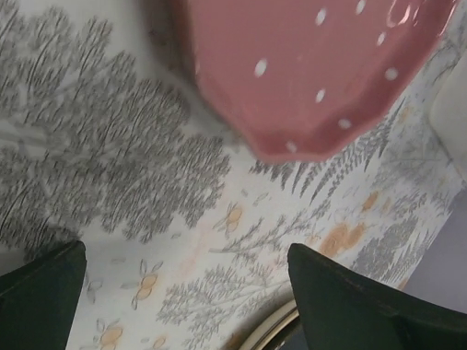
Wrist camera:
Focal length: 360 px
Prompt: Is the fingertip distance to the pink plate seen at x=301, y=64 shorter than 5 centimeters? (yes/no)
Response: no

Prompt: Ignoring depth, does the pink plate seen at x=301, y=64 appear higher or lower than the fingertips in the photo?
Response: higher

